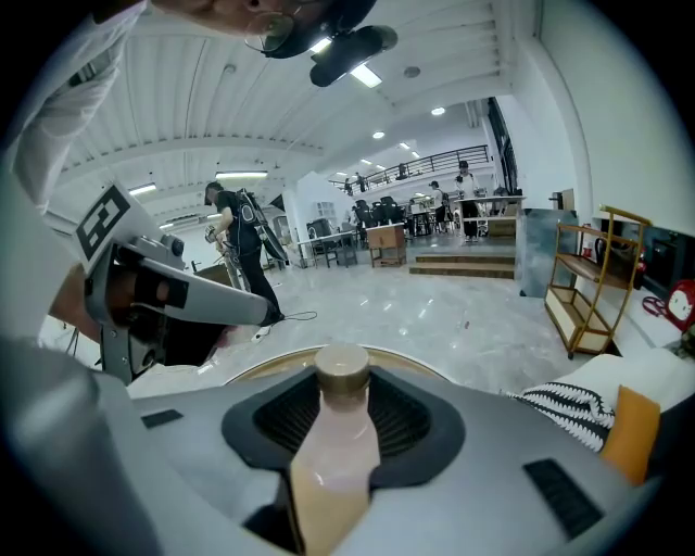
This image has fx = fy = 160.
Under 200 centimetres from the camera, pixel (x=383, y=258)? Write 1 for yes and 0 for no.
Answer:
0
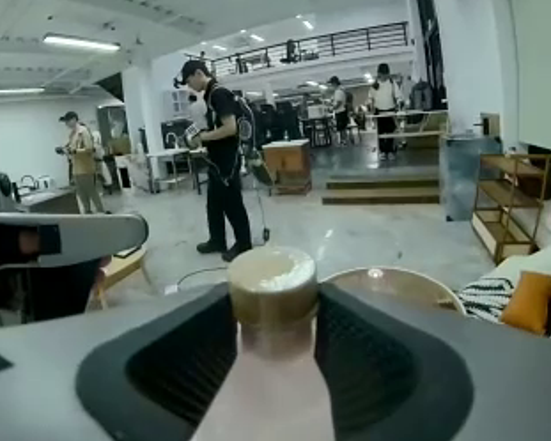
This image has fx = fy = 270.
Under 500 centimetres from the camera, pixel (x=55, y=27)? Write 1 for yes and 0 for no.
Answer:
1
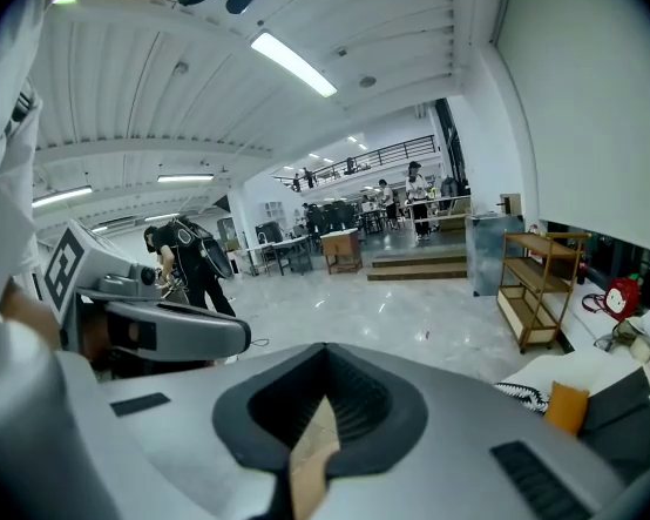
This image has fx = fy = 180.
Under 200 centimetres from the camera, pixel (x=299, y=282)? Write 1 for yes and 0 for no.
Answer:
0
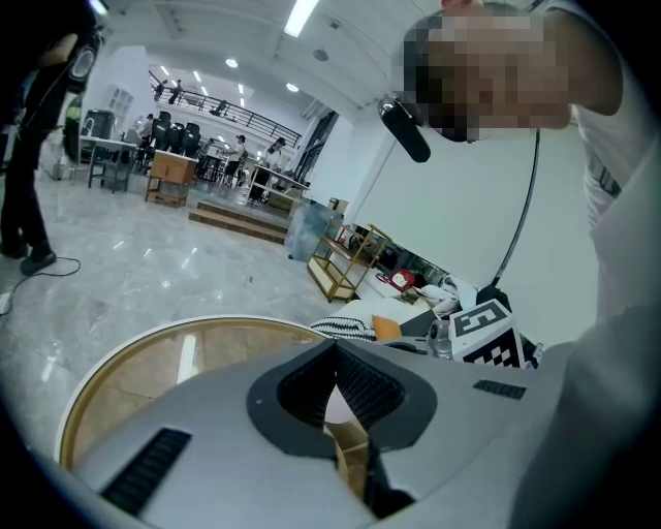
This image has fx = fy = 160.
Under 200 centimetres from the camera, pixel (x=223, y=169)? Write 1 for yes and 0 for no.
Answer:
0
